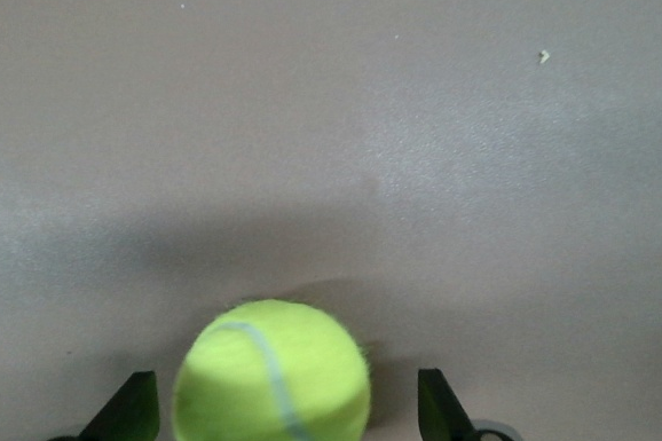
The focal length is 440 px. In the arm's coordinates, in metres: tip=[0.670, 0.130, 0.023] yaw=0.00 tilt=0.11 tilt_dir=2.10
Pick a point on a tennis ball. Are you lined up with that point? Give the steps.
Tennis ball: pixel (273, 396)
Where the gripper would land: (288, 379)
Gap right in the picture ≈ -0.003 m
Gap up in the picture ≈ 0.001 m
Picture right, in the arm's axes = (cos(yaw), sin(yaw)) = (cos(0.00), sin(0.00)) = (1.000, 0.000)
Picture up, in the arm's axes = (-sin(yaw), cos(yaw)) = (0.000, 1.000)
Move = gap right · picture right + gap up · picture up = -0.003 · (1.000, 0.000) + 0.001 · (0.000, 1.000) = (-0.003, 0.001) m
Target = tip + move = (0.670, 0.130) + (-0.003, 0.001) = (0.667, 0.131) m
Distance to move = √((-0.003)² + 0.001²) = 0.003 m
Lined up (within 0.02 m)? 0.003 < 0.02, so yes
